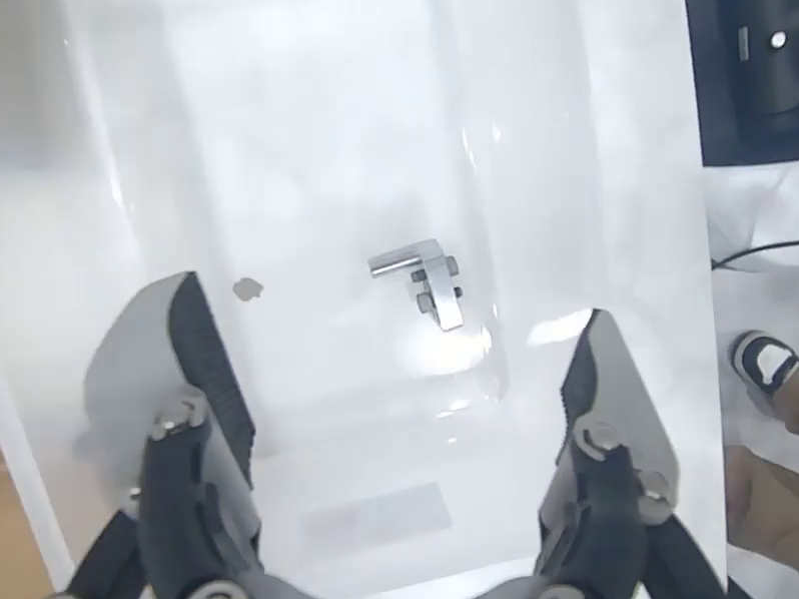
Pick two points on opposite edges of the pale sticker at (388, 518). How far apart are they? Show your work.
Actual span ≈ 7.9 cm
Opposite edges: (305, 539), (444, 505)
Apparent span = √((444 − 305)² + (539 − 505)²) = 143 px
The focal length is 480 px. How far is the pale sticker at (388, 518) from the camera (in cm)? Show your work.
Depth = focal length × actual span / apparent span = 480 × 7.9 / 143 = 26.5 cm
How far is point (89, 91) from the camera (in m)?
0.213
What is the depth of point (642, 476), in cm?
8.5
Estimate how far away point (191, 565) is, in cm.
6.9
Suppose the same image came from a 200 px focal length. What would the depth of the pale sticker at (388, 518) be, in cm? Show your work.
Depth = focal length × actual span / apparent span = 200 × 7.9 / 143 = 11.0 cm
